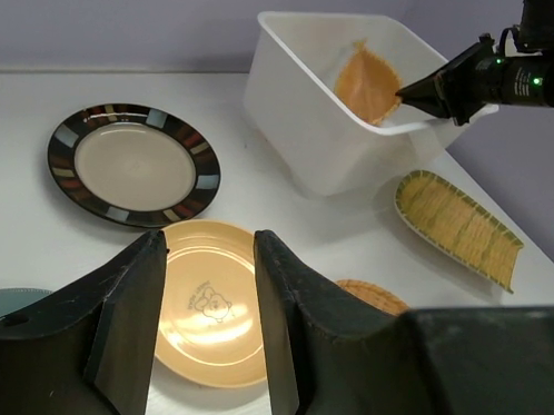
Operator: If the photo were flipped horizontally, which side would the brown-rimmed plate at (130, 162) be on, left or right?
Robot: right
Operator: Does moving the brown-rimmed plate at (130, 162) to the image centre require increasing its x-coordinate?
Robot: yes
